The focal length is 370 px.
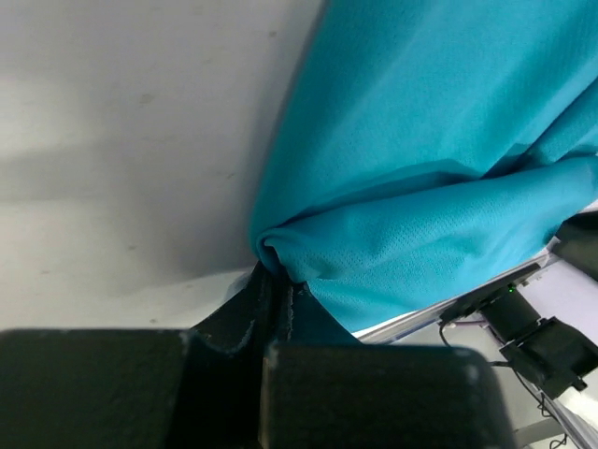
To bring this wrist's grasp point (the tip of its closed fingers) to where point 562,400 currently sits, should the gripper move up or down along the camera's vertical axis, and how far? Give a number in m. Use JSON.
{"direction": "down", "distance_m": 0.197}

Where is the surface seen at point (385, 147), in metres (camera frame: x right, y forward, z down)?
(0.029, 0.120, -0.026)

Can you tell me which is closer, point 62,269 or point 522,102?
point 62,269

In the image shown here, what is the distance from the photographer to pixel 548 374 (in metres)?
0.46

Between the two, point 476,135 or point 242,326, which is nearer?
point 242,326

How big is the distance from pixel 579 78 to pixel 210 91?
0.14 m

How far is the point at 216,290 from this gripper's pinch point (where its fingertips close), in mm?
29

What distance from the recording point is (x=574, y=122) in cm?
16.2

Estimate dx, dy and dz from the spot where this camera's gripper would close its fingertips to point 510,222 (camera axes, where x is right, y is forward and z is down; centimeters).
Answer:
(11.0, 2.8, -2.0)

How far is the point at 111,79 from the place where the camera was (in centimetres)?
6.7

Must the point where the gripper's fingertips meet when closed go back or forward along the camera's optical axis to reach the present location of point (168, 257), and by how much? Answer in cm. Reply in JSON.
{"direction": "back", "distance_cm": 3.1}

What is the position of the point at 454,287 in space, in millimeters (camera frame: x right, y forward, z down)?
(89, 206, 34)

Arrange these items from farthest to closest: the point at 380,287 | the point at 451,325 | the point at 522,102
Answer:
the point at 451,325
the point at 380,287
the point at 522,102

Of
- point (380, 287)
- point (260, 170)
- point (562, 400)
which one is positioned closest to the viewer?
point (260, 170)

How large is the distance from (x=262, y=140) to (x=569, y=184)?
0.18 meters

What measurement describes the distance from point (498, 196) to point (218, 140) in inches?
5.09

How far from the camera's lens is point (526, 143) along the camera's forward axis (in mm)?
165

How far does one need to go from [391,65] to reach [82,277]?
10.3cm

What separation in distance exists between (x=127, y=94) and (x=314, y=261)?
7.7 cm

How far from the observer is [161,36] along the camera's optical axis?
66 mm

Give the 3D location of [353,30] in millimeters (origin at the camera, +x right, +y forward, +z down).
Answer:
(12, 81, -44)

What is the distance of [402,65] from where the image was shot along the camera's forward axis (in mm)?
94

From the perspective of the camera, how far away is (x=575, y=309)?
0.72 m

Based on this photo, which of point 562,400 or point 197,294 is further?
point 562,400

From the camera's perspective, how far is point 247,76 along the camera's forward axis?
80 mm

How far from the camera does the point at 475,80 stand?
0.12 m

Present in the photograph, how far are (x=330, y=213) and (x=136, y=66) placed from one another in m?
0.08
